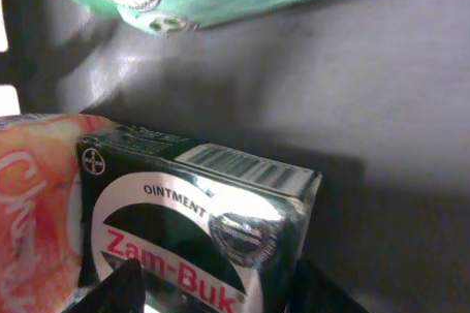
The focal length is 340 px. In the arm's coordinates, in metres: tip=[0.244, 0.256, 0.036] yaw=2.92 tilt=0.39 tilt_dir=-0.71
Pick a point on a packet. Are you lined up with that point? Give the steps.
Packet: pixel (197, 207)
Spot straight below the gripper: (210, 278)
Gap right in the picture ≈ 0.000 m
Gap up in the picture ≈ 0.026 m
Picture right, in the arm's axes = (cos(yaw), sin(yaw)) = (cos(2.92), sin(2.92)) = (-0.976, 0.220)
Picture up, in the arm's axes = (-sin(yaw), cos(yaw)) = (-0.220, -0.976)
Move = gap right · picture right + gap up · picture up = 0.000 · (-0.976, 0.220) + 0.026 · (-0.220, -0.976) = (-0.006, -0.025) m
New position = tip + move = (0.244, 0.256) + (-0.006, -0.025) = (0.238, 0.231) m
Length of the move = √((-0.006)² + (-0.025)²) = 0.026 m
Lined up (within 0.02 m)? 0.026 ≥ 0.02, so no
